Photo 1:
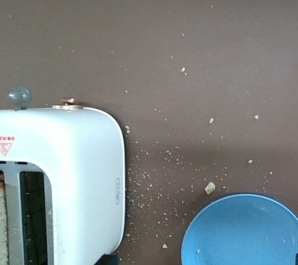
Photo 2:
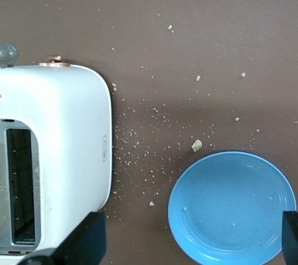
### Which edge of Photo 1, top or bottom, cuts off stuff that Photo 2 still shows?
bottom

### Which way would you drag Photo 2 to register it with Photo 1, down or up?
down

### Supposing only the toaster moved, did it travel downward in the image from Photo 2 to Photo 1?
yes

